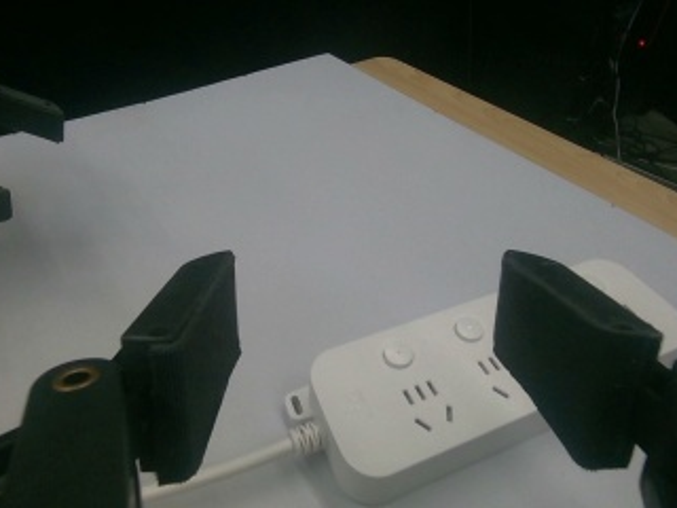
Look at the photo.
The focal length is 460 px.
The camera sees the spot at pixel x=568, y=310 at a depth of 8cm.
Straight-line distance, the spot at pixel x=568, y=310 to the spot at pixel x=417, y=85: 53cm.
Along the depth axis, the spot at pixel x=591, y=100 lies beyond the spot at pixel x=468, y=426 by 168cm.
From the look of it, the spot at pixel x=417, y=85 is 56cm from the camera.
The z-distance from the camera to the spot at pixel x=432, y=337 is 24cm.
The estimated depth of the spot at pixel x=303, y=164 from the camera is 42cm.
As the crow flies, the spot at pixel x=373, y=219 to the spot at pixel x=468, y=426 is 19cm.
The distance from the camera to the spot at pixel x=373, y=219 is 36cm.
